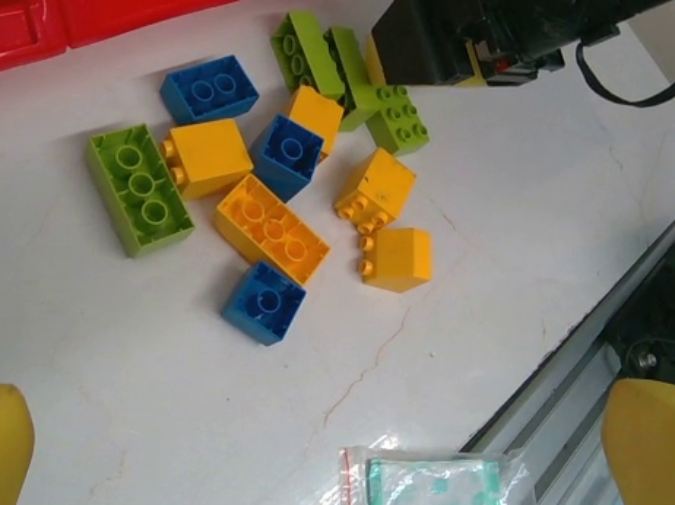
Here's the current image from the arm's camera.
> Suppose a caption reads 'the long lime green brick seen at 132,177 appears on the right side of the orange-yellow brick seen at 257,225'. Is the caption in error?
yes
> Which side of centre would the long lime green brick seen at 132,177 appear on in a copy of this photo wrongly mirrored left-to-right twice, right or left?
left
